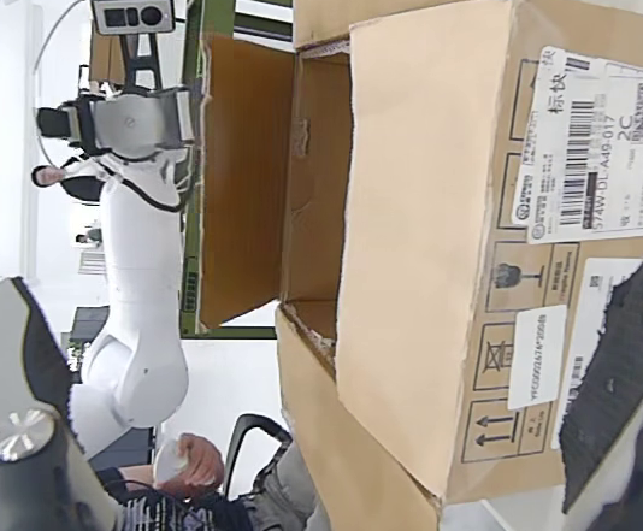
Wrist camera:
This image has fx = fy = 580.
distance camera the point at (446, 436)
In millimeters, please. 270 mm.
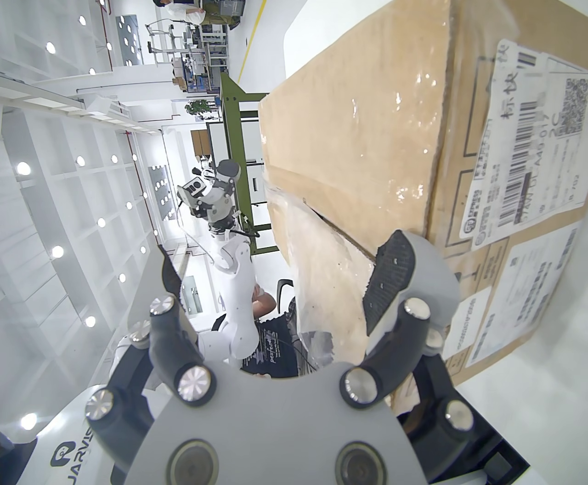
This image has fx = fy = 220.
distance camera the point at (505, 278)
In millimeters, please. 108 mm.
